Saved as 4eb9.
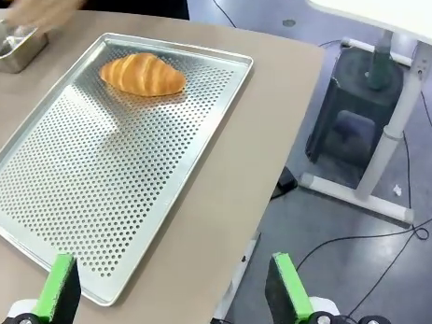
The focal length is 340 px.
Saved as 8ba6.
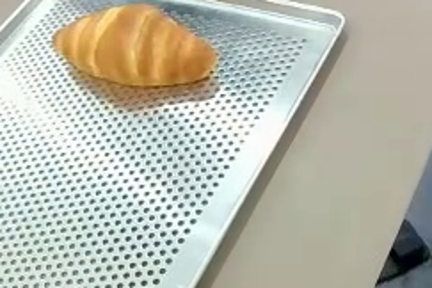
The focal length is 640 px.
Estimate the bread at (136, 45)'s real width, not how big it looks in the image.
6.7 centimeters
